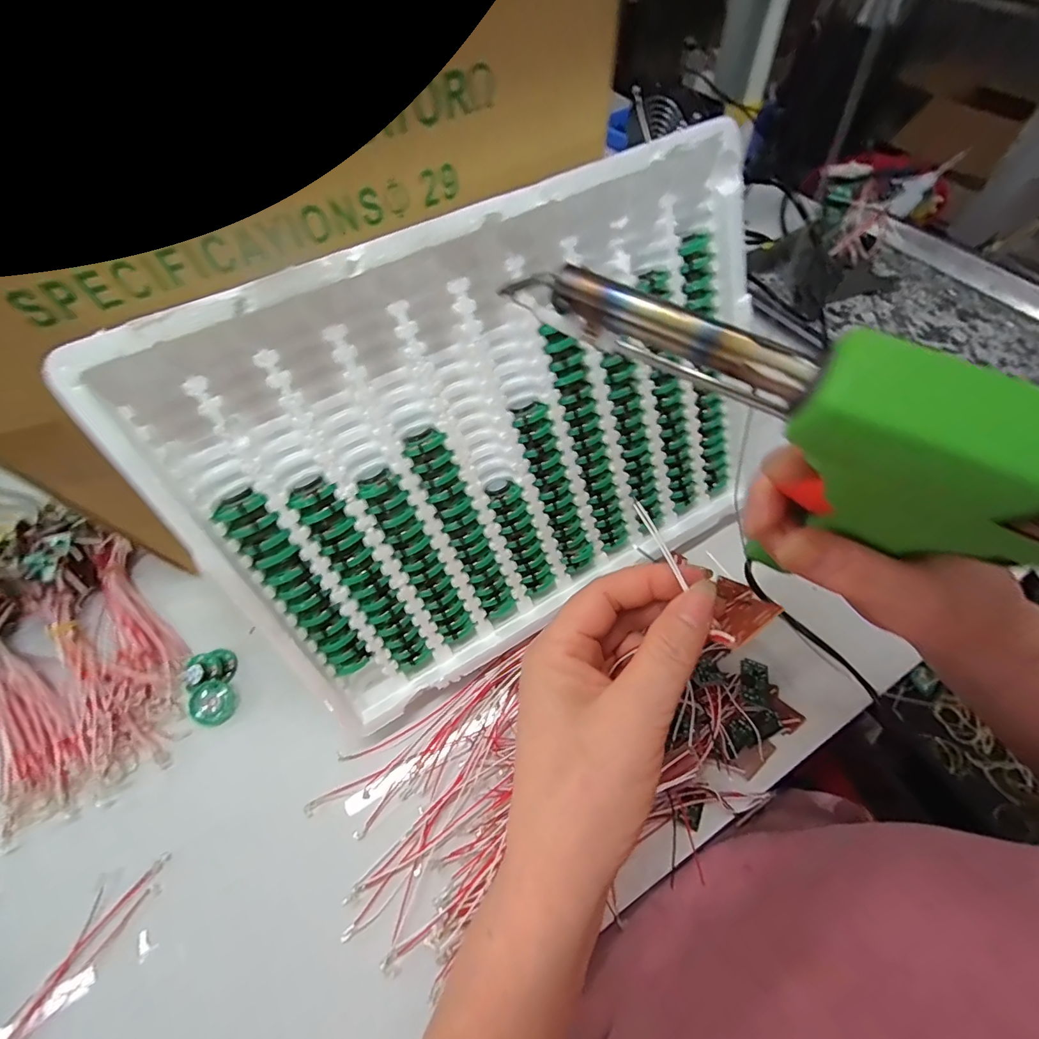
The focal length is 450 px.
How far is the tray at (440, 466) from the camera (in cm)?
27.5
